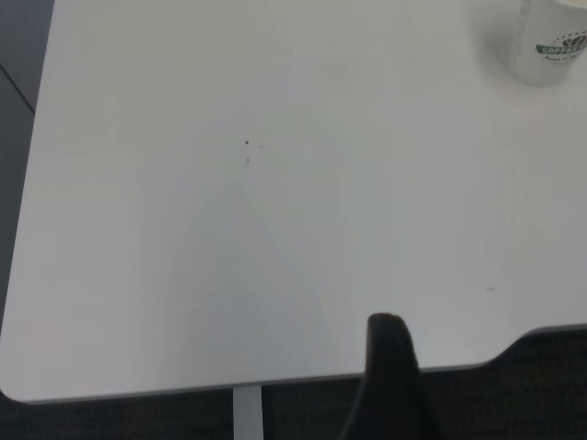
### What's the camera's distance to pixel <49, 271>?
That's 53.6 centimeters.

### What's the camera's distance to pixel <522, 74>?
That's 59.8 centimeters.

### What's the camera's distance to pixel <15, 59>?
That's 122.2 centimeters.

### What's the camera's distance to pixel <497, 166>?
That's 56.0 centimeters.

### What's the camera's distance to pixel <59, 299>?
That's 52.3 centimeters.

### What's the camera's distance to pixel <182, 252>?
That's 53.7 centimeters.

